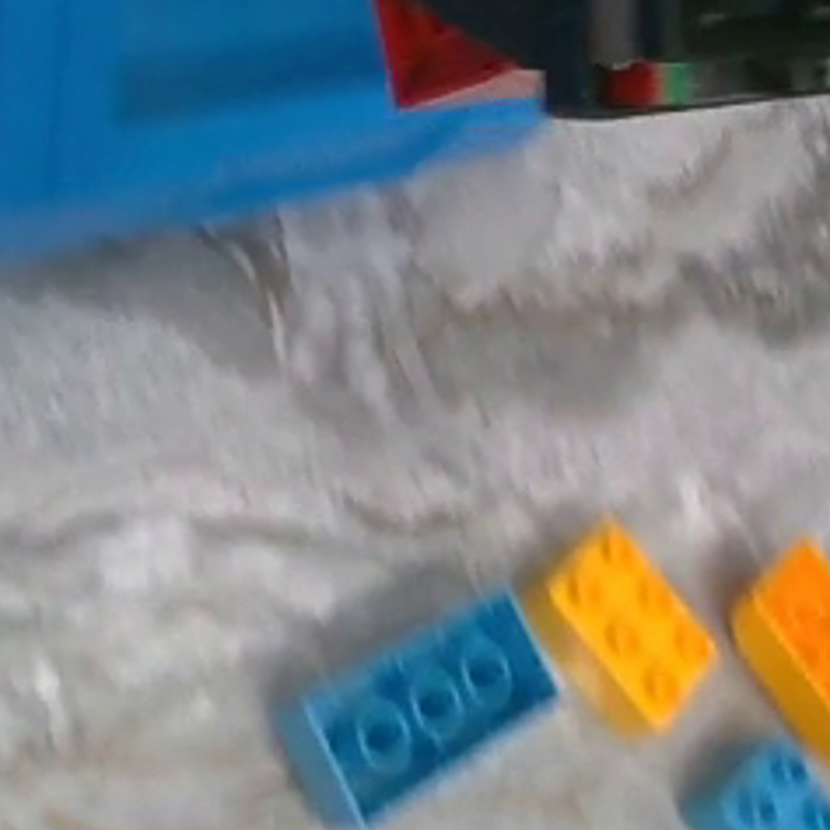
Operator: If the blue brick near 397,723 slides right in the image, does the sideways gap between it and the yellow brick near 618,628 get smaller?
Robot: yes
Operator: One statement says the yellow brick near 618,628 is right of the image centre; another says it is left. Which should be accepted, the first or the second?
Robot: the first
